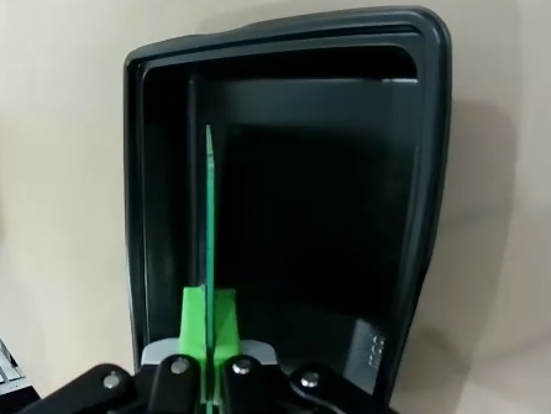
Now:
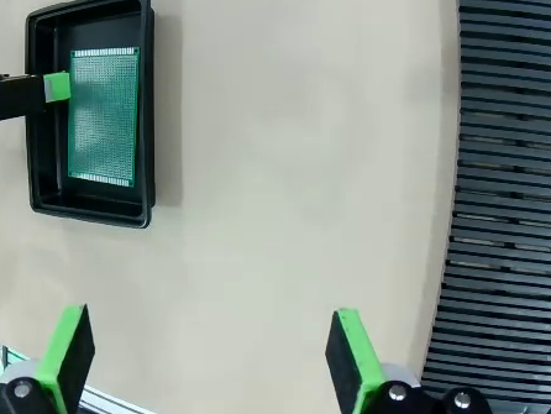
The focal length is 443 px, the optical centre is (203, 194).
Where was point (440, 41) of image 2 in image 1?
out of view
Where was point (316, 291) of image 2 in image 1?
out of view
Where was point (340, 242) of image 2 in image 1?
out of view
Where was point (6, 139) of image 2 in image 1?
[113, 256]
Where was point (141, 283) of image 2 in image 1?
out of view
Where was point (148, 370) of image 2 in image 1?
out of view
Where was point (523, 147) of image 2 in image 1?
out of view
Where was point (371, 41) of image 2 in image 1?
out of view
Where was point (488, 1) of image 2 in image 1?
out of view
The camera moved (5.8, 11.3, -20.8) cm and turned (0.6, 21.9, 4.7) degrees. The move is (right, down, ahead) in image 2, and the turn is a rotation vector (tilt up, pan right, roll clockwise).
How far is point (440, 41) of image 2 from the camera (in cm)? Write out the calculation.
In image 1: out of view, so can't triangulate
Depth by eye ≈ 24.9 cm
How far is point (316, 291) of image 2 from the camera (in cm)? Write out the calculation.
In image 1: out of view, so can't triangulate
Depth by eye ≈ 31.9 cm
